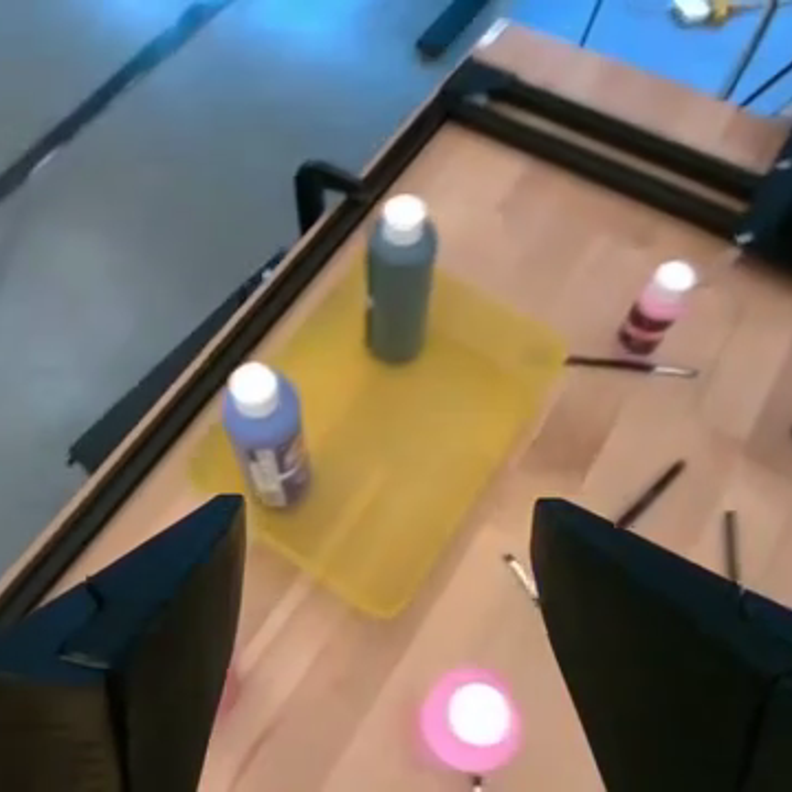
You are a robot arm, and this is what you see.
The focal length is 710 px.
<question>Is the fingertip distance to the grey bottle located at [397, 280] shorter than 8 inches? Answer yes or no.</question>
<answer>No.</answer>
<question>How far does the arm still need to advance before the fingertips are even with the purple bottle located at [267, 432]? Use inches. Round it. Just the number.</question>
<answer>12</answer>
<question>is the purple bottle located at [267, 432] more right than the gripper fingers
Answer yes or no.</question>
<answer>No.</answer>
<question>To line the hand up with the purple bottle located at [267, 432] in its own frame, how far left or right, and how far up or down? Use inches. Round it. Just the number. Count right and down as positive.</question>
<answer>-2, 4</answer>
